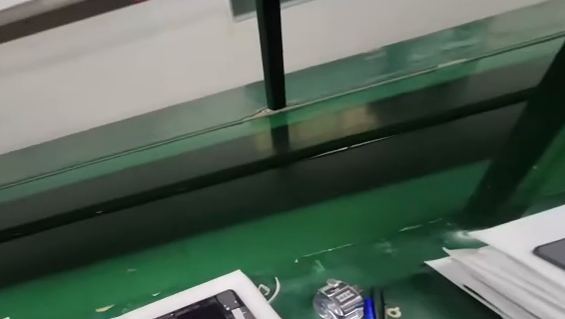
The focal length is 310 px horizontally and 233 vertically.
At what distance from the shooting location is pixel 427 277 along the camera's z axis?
41.9cm

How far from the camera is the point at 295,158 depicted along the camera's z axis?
744 millimetres

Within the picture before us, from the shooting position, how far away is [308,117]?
1.094 metres

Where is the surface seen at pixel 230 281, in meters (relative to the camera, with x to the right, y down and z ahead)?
(-0.059, 0.197, 0.355)

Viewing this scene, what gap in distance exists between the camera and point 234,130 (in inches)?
35.95

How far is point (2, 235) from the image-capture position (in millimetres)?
496

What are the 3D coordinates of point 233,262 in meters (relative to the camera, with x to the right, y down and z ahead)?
(-0.068, 0.199, 0.435)

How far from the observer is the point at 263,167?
735 mm

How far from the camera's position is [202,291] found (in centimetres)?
33.7

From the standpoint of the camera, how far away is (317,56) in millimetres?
1671

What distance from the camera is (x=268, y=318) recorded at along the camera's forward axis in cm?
31.0

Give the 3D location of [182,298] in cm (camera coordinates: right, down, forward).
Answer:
(-11.5, 21.9, 32.5)
